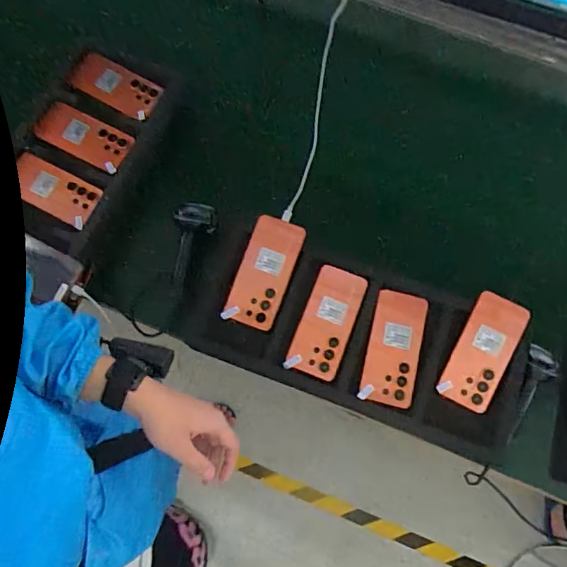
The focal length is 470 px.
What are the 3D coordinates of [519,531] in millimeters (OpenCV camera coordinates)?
(686, 721, 1371)

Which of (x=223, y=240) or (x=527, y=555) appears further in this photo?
(x=527, y=555)

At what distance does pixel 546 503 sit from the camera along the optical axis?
54.26 inches

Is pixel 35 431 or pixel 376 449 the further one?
pixel 376 449

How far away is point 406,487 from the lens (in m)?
1.428

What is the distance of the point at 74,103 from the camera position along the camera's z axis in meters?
0.851

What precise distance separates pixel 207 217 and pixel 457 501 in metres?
1.180

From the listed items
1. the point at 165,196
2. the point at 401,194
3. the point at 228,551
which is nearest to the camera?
the point at 401,194

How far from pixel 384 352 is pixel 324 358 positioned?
9.4cm

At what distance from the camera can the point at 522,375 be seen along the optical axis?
72.8cm

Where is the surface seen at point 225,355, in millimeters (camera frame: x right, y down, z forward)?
(-92, 115, 746)

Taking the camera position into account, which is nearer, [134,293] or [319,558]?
[134,293]

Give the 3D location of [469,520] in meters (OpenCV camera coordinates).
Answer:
(0.551, 0.705, 1.400)

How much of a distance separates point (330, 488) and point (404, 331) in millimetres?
894

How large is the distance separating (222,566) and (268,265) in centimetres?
103.8

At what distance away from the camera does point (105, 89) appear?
86.3 cm

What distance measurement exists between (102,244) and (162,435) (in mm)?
398

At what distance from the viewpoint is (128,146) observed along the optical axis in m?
0.833

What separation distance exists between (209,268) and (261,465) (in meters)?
0.895

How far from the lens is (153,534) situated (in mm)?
644

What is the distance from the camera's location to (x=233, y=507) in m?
1.401

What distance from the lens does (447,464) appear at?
1.409 m

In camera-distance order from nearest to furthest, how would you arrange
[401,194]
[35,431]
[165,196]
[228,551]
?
[35,431]
[401,194]
[165,196]
[228,551]
